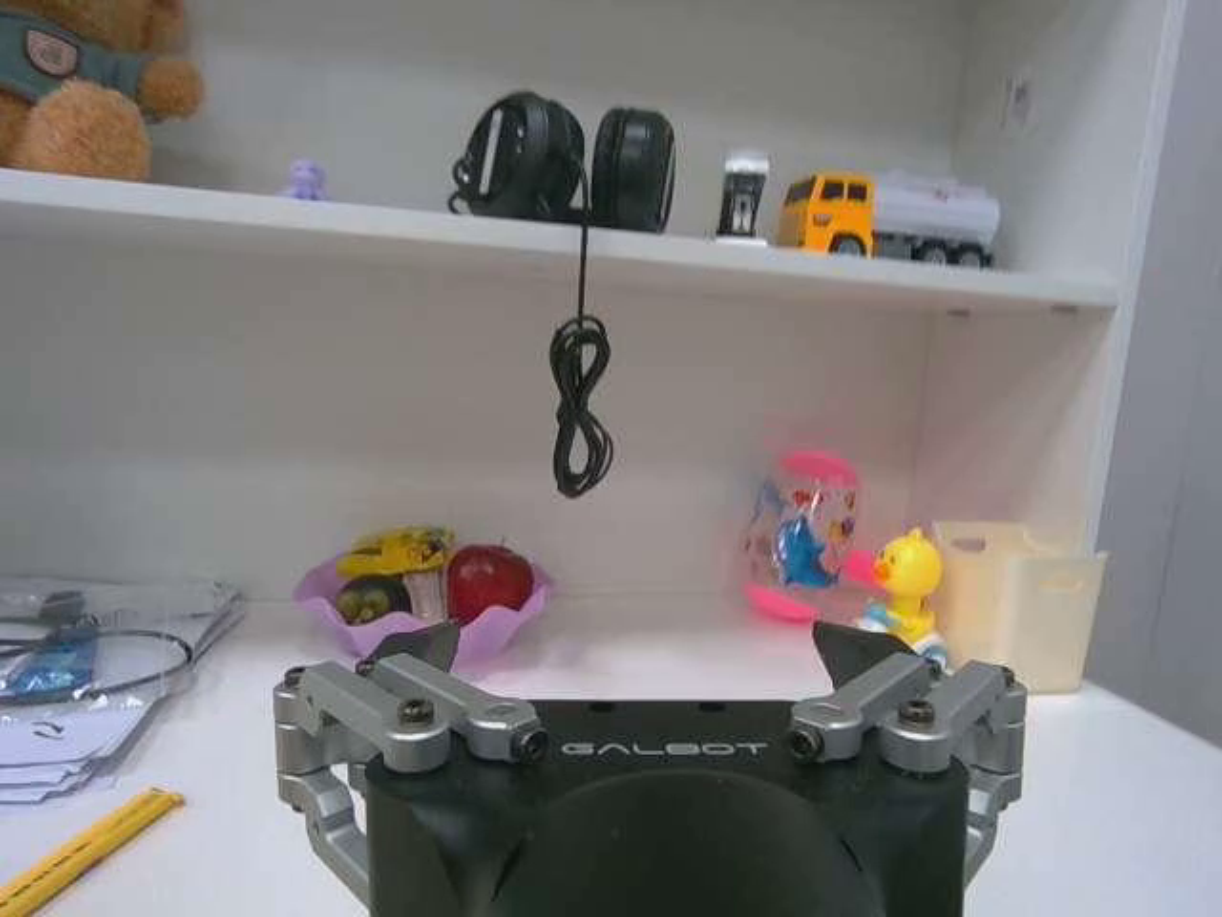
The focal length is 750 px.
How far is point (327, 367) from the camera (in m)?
0.71
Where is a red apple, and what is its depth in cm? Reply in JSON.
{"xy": [485, 574], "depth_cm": 63.6}
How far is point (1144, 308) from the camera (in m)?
0.66
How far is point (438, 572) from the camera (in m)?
0.66
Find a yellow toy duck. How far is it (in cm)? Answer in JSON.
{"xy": [905, 564], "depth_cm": 64.2}
